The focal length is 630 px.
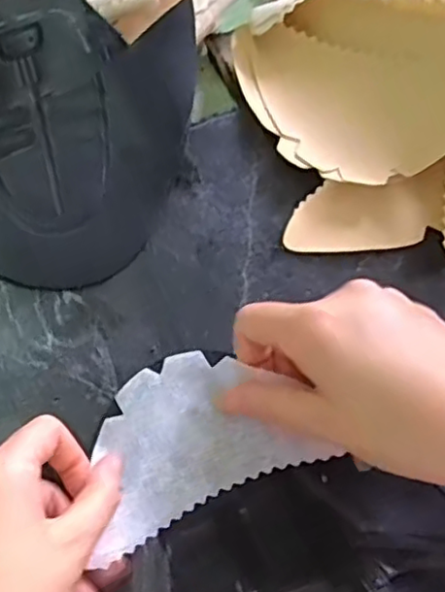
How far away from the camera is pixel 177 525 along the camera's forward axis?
30.0cm

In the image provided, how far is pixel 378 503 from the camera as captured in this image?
312 mm

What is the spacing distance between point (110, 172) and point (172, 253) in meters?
0.057

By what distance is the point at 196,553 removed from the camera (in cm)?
29.6

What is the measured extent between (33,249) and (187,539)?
17.1cm

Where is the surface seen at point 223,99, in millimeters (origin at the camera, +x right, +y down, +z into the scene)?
(-2, -119, 408)

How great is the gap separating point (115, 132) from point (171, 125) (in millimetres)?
31

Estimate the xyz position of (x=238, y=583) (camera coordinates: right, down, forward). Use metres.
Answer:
(0.007, 0.136, 0.291)

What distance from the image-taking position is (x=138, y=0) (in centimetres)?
37.5

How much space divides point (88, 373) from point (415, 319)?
0.158 m

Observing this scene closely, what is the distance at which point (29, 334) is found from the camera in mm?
324

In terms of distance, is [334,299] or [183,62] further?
[183,62]

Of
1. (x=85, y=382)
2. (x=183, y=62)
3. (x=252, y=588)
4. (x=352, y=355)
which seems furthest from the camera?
(x=183, y=62)

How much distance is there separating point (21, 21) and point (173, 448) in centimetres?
25.7

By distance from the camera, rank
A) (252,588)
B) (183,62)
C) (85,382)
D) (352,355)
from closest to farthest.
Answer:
1. (352,355)
2. (252,588)
3. (85,382)
4. (183,62)

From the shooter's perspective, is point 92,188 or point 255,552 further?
point 92,188

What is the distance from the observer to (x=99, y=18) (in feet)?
1.206

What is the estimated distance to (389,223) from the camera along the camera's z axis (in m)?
0.368

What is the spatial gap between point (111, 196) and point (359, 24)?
165 mm

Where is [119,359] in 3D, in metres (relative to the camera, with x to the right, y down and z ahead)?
(-0.055, 0.034, 0.327)

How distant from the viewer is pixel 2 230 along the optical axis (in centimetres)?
33.7

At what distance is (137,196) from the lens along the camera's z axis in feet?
1.150

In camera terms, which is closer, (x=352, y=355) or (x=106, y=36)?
(x=352, y=355)
